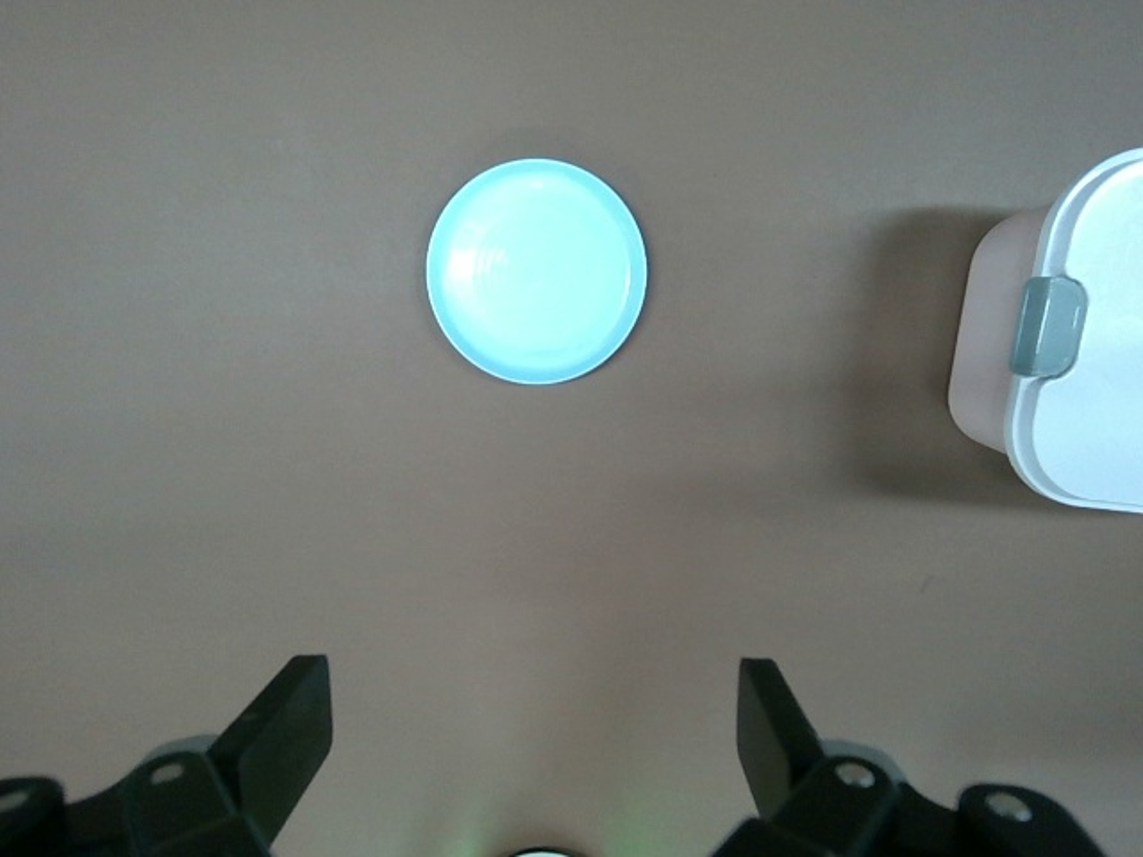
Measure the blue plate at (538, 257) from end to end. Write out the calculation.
True size: about 18.5 cm
Edges: (536, 159), (536, 382)
Size in pixels = 382 - 159 = 223 px
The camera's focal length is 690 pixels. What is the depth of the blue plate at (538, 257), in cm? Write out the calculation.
Distance from the camera = focal length * true size / size in pixels = 690 * 18.5 / 223 = 57.2 cm
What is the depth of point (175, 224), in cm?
59.3
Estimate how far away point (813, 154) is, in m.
0.58
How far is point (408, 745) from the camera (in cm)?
68.0
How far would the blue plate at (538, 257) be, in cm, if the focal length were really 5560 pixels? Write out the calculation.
Distance from the camera = focal length * true size / size in pixels = 5560 * 18.5 / 223 = 461.3 cm
